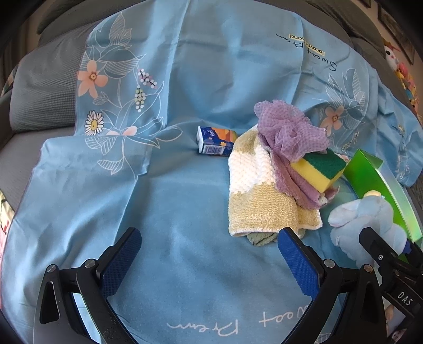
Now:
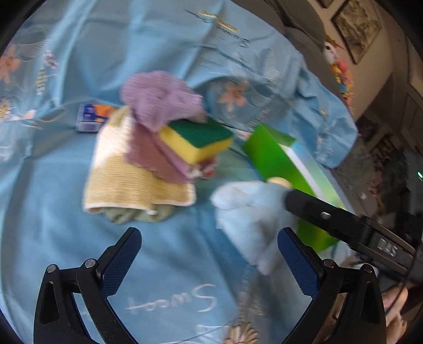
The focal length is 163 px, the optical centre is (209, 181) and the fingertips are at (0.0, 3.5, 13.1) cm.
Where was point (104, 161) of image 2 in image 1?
[253, 188]
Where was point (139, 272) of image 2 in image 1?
[275, 288]
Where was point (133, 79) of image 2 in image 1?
[268, 110]
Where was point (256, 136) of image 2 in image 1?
[355, 161]
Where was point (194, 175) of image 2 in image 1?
[322, 202]
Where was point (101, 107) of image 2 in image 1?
[220, 131]
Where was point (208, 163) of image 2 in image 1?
[332, 191]
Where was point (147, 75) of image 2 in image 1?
[273, 104]
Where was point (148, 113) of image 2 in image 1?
[289, 145]
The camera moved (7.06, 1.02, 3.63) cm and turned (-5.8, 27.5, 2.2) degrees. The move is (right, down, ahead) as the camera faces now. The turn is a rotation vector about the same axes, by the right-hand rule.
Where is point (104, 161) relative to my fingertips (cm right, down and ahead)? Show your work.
In image 1: (253, 188)
Lens distortion: too large to triangulate
Estimated depth ~ 15.0 cm
Right of the camera ~ -11.4 cm
Down from the camera ~ -2.2 cm
Offset = (right, down, depth) - fingertips = (-11.4, -2.2, 15.0) - (0.0, 3.5, 13.1) = (-11.4, -5.7, 1.9) cm
Would closing now pinch that exact spot? no
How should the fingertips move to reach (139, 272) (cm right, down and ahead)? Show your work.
In image 1: (275, 288)
Lens distortion: too large to triangulate
Estimated depth ~ 13.2 cm
Right of the camera ~ -7.0 cm
Down from the camera ~ 9.0 cm
Offset = (right, down, depth) - fingertips = (-7.0, 9.0, 13.2) - (0.0, 3.5, 13.1) = (-7.0, 5.5, 0.1) cm
Would closing now pinch that exact spot? no
